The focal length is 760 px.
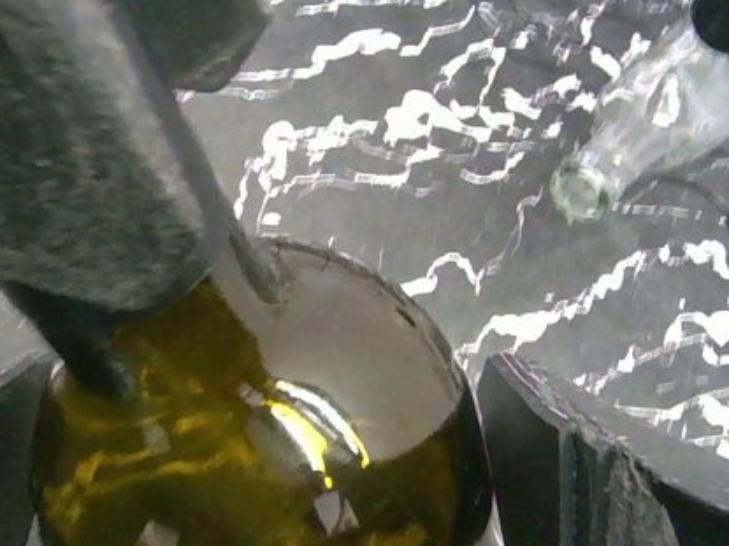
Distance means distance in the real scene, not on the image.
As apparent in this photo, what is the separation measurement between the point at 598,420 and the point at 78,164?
0.262 ft

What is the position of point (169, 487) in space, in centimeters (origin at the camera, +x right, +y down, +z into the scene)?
(-2.5, 2.8, 9.6)

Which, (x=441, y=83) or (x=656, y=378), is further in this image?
(x=441, y=83)

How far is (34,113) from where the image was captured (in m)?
0.05

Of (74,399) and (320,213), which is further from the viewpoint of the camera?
(320,213)

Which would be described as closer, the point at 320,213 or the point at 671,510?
the point at 671,510

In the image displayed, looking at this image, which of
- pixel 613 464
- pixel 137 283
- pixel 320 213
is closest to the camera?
pixel 137 283

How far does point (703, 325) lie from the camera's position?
0.39 meters

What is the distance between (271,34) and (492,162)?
5.35 inches

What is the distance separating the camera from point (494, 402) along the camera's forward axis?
0.14 meters

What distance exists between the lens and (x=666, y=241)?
1.347ft

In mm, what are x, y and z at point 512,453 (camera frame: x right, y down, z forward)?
(25, 31, 131)

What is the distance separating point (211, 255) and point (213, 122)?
1.039 feet

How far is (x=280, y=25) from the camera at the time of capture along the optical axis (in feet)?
1.35

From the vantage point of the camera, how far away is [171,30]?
0.265 feet

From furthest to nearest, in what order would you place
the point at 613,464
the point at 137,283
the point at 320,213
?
the point at 320,213, the point at 613,464, the point at 137,283

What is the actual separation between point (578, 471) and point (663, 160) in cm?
30.0

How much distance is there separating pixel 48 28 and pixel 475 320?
0.32m

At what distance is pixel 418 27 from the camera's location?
0.44m

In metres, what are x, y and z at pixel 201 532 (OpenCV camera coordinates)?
(-0.021, 0.033, 0.096)

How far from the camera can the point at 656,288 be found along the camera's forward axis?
1.292ft

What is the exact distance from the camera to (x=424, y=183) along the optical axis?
386mm

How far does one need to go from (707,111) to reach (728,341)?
4.49 inches
